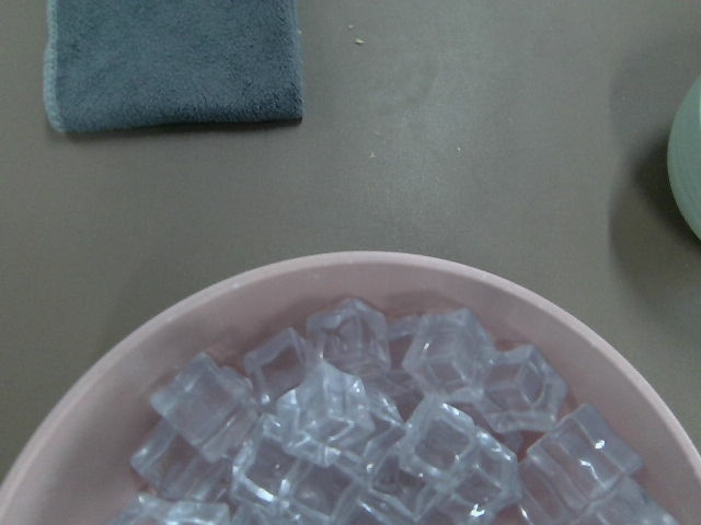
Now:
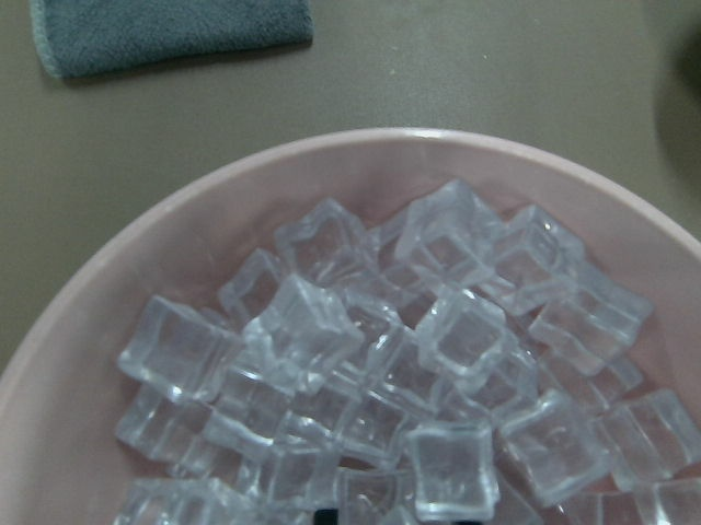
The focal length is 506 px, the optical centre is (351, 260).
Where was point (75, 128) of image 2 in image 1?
[72, 180]
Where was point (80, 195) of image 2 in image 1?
[69, 244]
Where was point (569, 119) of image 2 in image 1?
[530, 215]
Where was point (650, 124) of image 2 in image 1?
[604, 226]
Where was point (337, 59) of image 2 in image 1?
[323, 139]
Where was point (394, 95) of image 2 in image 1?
[372, 177]
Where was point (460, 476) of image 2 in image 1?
out of view
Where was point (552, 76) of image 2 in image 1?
[519, 172]
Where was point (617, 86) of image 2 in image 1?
[578, 188]
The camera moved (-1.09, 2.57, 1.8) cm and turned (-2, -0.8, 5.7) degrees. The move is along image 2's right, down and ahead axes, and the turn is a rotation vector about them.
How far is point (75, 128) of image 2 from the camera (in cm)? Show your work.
Same point in image 1: (72, 180)
Lens distortion: small
Corrected for the turn = (72, 180) rotated by (2, 0.8, -5.7) degrees = (72, 190)
Shift in y = 190 − 128 = 62 px
Pixels from centre = 190 − 260 = -70 px
Depth = (focal length × move down − pixels from centre × move ahead) / shift = (506 × 2.57 − (-70) × 1.8) / 62 = (1300.42 − (-126)) / 62 = 1426.42 / 62 = 23.0 cm
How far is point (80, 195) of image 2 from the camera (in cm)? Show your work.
Same point in image 1: (69, 244)
Lens distortion: small
Corrected for the turn = (69, 244) rotated by (2, 0.8, -5.7) degrees = (77, 254)
Shift in y = 254 − 195 = 59 px
Pixels from centre = 254 − 260 = -6 px
Depth = (focal length × move down − pixels from centre × move ahead) / shift = (506 × 2.57 − (-6) × 1.8) / 59 = (1300.42 − (-10.8)) / 59 = 1311.22 / 59 = 22.2 cm
